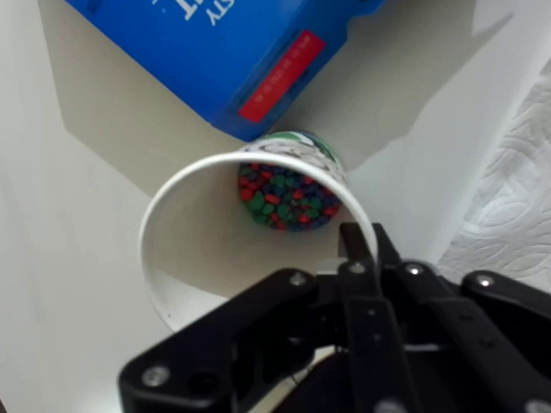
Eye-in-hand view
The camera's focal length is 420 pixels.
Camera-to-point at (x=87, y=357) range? 0.368 metres.
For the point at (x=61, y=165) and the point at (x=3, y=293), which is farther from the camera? The point at (x=3, y=293).
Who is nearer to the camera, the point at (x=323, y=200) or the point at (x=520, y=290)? The point at (x=520, y=290).
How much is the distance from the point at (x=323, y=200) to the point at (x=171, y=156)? 0.101 metres.
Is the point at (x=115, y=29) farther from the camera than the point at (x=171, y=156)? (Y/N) N.
